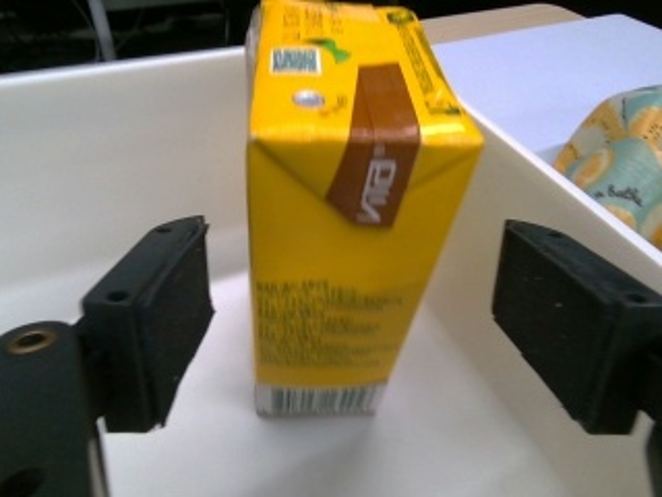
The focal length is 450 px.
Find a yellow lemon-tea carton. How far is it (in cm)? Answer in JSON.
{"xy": [363, 143], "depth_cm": 8.5}
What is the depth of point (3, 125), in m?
0.14
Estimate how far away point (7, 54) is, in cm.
159.0
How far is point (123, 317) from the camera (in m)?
0.07
